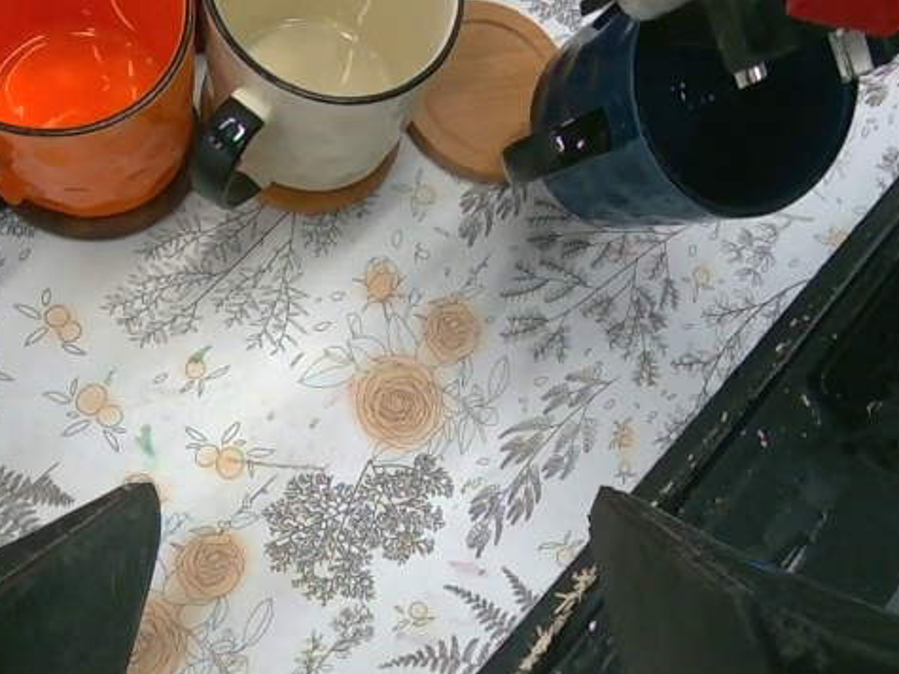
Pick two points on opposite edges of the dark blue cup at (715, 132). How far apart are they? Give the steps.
Real size ≈ 10.9 cm
Opposite edges: (532, 104), (837, 151)
Size in pixels = sqrt((837 - 532)^2 + (151 - 104)^2) = 309 px
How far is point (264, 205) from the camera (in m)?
0.326
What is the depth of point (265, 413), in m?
0.315
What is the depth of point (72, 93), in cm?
29.6
